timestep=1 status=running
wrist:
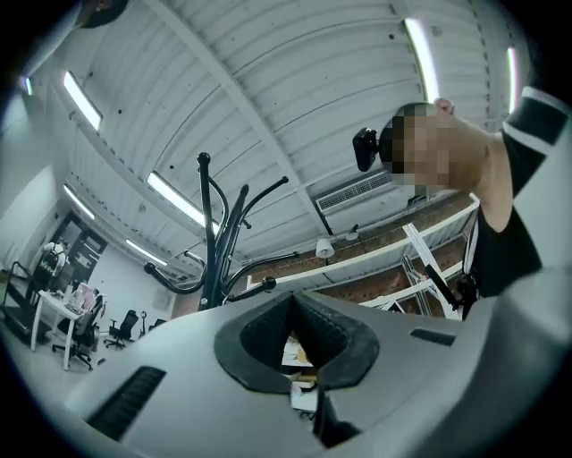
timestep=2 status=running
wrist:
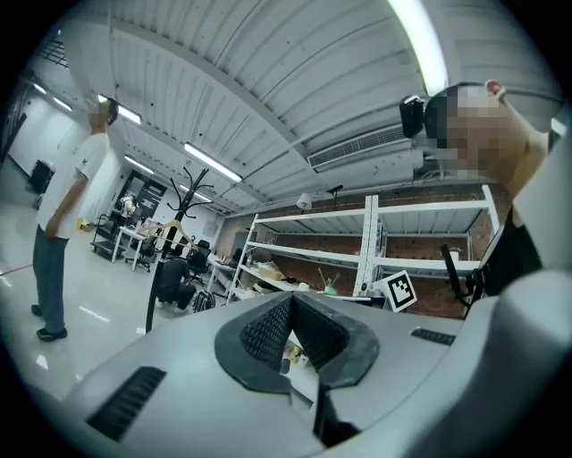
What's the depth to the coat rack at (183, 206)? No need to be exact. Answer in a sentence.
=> The range from the camera to the coat rack at (183, 206) is 3 feet.
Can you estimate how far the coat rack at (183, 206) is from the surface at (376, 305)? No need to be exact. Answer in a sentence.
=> A string stretched from the surface at (376, 305) to the coat rack at (183, 206) would measure 4 feet.
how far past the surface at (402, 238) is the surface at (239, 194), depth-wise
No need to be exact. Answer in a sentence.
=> The depth of the surface at (239, 194) exceeds that of the surface at (402, 238) by 9 feet.
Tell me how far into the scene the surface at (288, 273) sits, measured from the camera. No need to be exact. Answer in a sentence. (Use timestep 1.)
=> The depth of the surface at (288, 273) is 7 feet.
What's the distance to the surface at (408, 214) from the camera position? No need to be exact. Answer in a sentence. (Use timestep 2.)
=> The surface at (408, 214) appears at a camera distance of 3 feet.
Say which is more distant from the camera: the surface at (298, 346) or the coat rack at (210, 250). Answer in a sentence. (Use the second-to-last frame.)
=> Of the surface at (298, 346) and the coat rack at (210, 250), the more remote from the camera is the surface at (298, 346).
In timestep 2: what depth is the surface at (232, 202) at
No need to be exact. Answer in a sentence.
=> The surface at (232, 202) sits 16 feet from the camera.
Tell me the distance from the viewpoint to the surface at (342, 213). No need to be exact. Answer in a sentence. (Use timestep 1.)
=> The depth of the surface at (342, 213) is 6 feet.
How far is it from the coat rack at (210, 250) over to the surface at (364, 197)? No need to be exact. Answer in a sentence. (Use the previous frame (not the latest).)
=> A string stretched from the coat rack at (210, 250) to the surface at (364, 197) would measure 6 feet.
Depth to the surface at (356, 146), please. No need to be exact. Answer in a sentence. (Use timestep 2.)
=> Along the camera's viewing axis, the surface at (356, 146) is 4 feet out.
